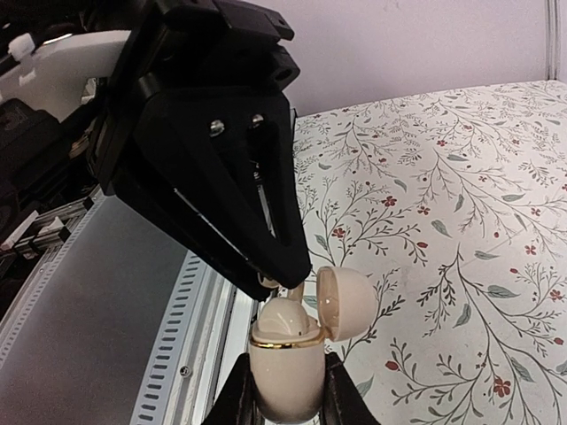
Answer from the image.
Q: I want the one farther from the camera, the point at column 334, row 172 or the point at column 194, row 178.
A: The point at column 334, row 172
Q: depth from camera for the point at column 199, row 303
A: 31.5 centimeters
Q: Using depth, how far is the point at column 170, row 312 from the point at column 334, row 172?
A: 29.6 centimeters
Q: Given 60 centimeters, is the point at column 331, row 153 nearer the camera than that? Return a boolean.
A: True
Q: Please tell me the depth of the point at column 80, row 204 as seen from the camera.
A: 63.5 centimeters
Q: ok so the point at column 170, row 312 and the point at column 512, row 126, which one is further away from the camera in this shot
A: The point at column 512, row 126
